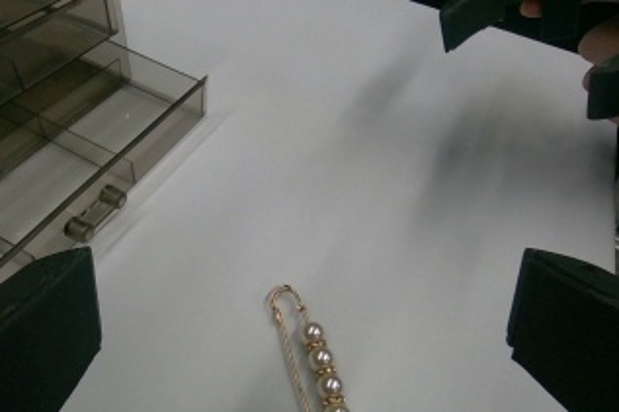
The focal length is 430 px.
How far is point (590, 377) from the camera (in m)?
0.07
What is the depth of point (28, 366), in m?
0.06
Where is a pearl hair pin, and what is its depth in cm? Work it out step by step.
Position in the image: (330, 385)
Endpoints: (291, 374), (332, 360)
Apparent span = sqrt((332 - 291)**2 + (374 - 360)**2) = 43 px
True span ~ 1.9 cm
Distance = focal length * true span / apparent span = 430 * 1.9 / 43 = 19.0 cm
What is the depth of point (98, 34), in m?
0.26
